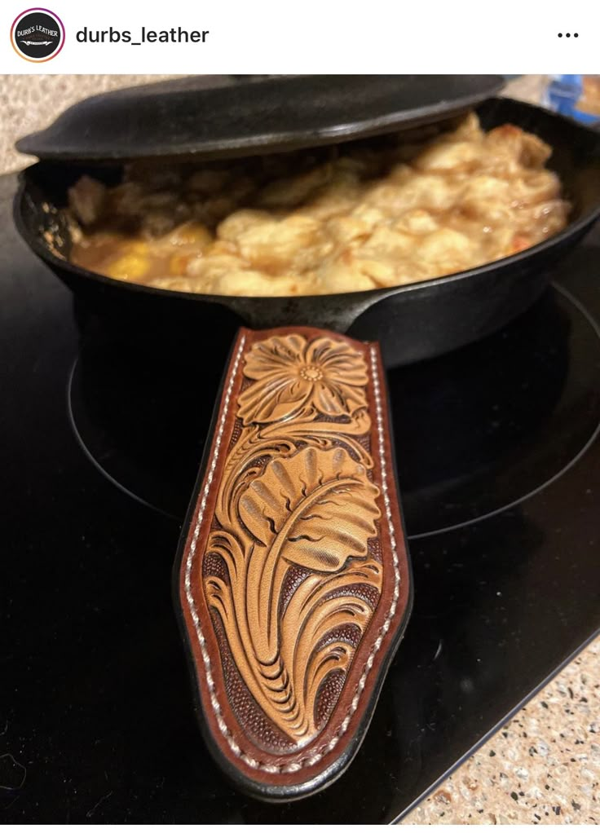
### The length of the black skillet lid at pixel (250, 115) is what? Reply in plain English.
It's about 260 millimeters long.

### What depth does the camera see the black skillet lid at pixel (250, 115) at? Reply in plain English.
Roughly 517 millimeters.

